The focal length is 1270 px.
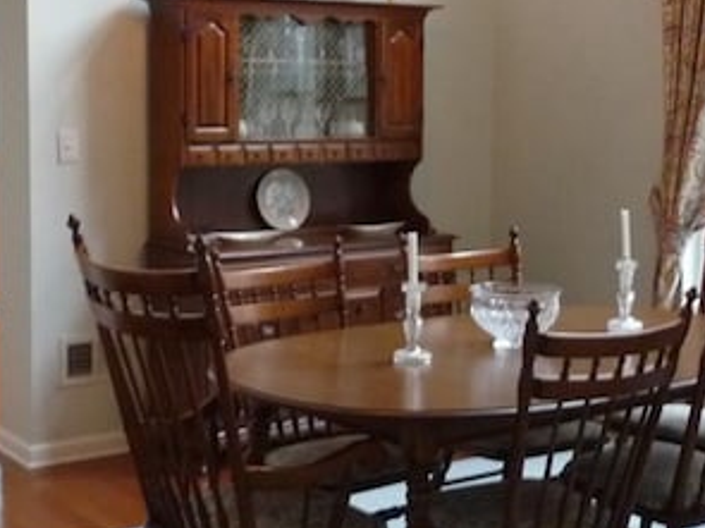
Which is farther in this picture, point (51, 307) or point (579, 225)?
point (579, 225)

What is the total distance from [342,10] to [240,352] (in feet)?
7.08

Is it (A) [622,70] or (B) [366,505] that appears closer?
(B) [366,505]

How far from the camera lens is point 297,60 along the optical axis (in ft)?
16.0

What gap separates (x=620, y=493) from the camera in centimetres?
282

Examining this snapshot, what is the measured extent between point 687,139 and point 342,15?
54.8 inches

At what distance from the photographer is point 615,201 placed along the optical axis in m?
5.32

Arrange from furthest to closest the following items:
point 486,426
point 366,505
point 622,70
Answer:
1. point 622,70
2. point 366,505
3. point 486,426

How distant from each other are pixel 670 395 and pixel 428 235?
2.38 meters

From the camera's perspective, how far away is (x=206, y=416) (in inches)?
107

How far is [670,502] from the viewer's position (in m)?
3.02

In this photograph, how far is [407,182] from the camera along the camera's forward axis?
5345 mm

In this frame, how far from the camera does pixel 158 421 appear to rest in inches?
104

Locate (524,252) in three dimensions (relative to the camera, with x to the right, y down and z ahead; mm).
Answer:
(768, -55, 5720)

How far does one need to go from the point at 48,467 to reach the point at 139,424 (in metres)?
2.04

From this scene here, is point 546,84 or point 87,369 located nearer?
point 87,369

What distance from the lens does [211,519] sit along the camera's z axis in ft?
8.90

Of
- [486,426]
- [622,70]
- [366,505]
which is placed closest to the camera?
[486,426]

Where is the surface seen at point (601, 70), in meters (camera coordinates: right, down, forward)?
(1.03, -0.81, 5.31)

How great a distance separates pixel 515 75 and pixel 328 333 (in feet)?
8.76

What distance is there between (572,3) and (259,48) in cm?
147

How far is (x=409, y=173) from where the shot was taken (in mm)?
5344

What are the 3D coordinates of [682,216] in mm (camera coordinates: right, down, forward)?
(1247, -183, 4863)
